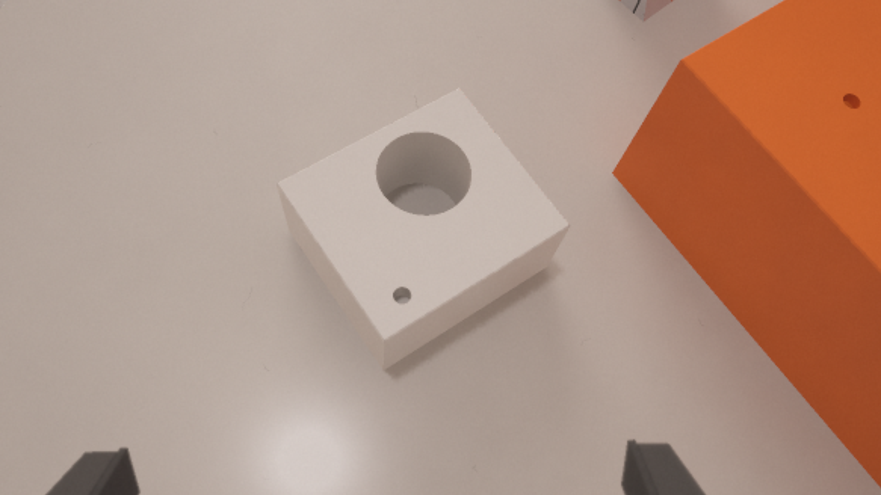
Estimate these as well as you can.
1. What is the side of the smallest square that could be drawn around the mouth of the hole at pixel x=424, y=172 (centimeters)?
3.2
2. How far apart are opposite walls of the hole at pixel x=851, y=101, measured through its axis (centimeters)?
0.6
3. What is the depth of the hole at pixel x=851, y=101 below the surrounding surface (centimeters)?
0.3
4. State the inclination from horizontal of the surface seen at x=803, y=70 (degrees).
0
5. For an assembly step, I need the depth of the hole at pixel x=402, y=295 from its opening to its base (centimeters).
0.8
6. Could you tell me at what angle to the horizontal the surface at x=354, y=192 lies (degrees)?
0
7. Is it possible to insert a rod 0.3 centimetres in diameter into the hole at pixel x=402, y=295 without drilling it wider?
Yes
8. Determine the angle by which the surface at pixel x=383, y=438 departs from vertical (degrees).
90
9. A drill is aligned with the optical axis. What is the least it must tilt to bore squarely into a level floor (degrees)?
25
